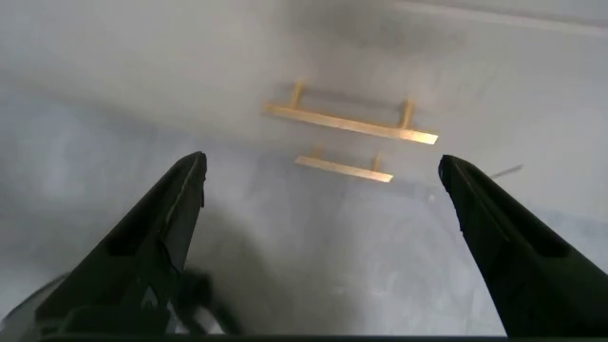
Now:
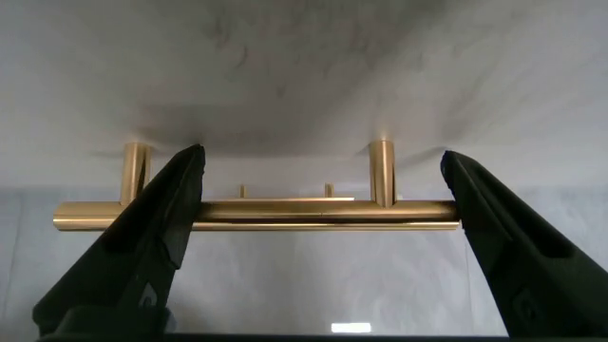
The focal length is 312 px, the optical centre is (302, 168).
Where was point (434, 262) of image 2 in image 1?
[447, 255]
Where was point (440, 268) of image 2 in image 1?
[451, 261]
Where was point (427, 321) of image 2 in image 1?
[430, 299]
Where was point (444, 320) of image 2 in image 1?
[444, 302]
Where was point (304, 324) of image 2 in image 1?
[332, 276]
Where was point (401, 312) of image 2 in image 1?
[410, 286]
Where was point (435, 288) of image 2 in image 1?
[443, 275]
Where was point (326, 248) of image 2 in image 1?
[361, 223]
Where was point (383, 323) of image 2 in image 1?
[393, 293]
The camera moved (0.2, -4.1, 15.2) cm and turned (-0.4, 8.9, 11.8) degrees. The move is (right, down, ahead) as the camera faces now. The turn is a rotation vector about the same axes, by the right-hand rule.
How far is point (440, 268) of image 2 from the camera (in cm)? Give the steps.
Match in image 1: (451, 261)
Lens distortion: small
Corrected for the turn = (451, 261) rotated by (0.4, -8.9, -11.8) degrees = (410, 227)
Parallax in y = 227 - 268 = -41 px
Pixels from centre = 227 - 168 = 59 px
Depth = (focal length * move down - pixels from centre * move ahead) / parallax = (312 * (-4.1) - 59 * 15.2) / (-41) = (-1279.2 - 896.8) / (-41) = -2176 / (-41) = 53.1 cm
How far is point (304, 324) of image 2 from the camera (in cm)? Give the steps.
Match in image 1: (332, 276)
Lens distortion: small
Corrected for the turn = (332, 276) rotated by (0.4, -8.9, -11.8) degrees = (305, 269)
Parallax in y = 269 - 324 = -55 px
Pixels from centre = 269 - 168 = 101 px
Depth = (focal length * move down - pixels from centre * move ahead) / parallax = (312 * (-4.1) - 101 * 15.2) / (-55) = (-1279.2 - 1535.2) / (-55) = -2814.4 / (-55) = 51.2 cm
